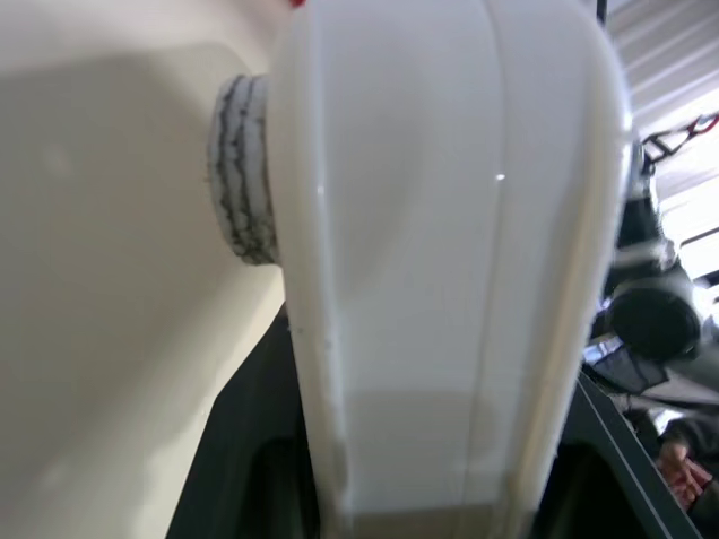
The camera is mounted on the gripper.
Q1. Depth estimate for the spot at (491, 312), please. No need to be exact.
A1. 5 centimetres from the camera.

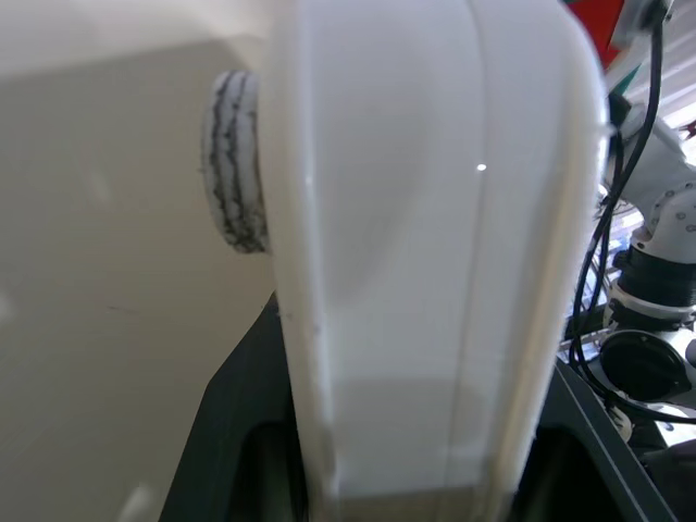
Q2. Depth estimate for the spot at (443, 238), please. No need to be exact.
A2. 5 centimetres from the camera.

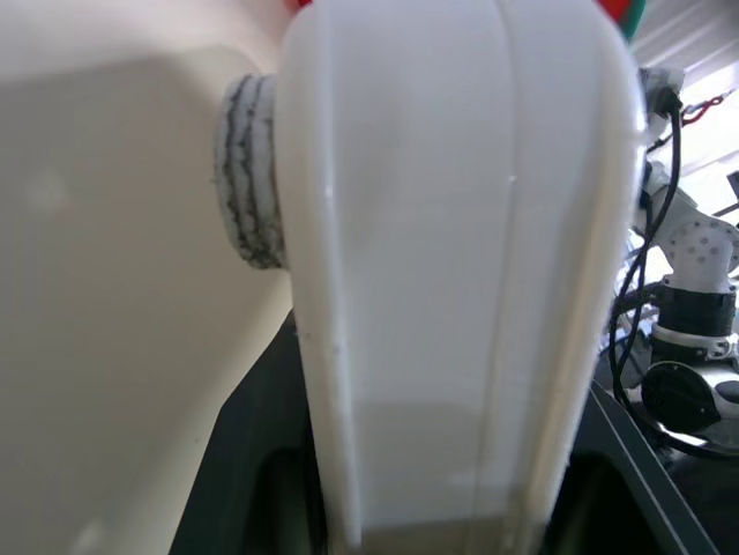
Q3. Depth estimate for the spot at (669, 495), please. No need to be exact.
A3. 6 centimetres from the camera.

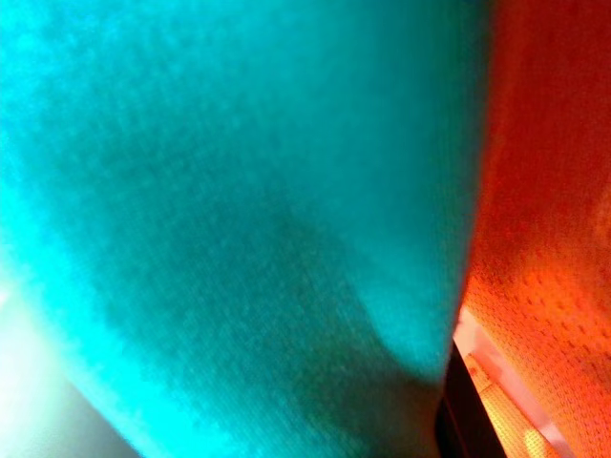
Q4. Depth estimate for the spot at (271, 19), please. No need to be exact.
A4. 4 centimetres from the camera.

